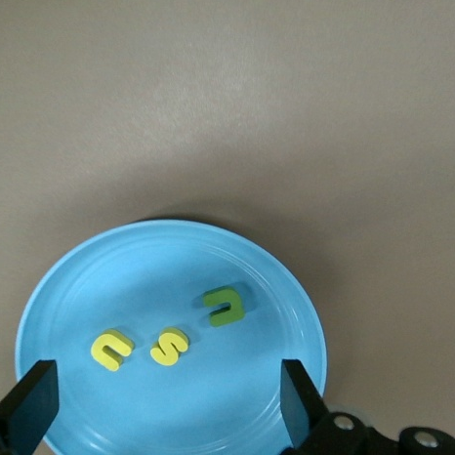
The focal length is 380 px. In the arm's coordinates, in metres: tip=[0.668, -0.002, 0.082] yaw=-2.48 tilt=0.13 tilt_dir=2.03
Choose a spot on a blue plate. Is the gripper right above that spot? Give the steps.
Blue plate: at (138, 279)
Spot straight below the gripper: (181, 292)
Offset right in the image ≈ -0.027 m
Offset up in the image ≈ 0.009 m
Image right, in the arm's axes = (cos(yaw), sin(yaw)) = (cos(-2.48), sin(-2.48)) = (-0.789, -0.614)
Image up, in the arm's axes = (-sin(yaw), cos(yaw)) = (0.614, -0.789)
Move = offset right * image right + offset up * image up = -0.027 * (-0.789, -0.614) + 0.009 * (0.614, -0.789) = (0.027, 0.009) m
New position = tip + move = (0.668, -0.002) + (0.027, 0.009) = (0.695, 0.007) m
Distance to move = sqrt(0.027^2 + 0.009^2) = 0.028 m
Lined up (within 0.02 m)? 0.028 >= 0.02, so no
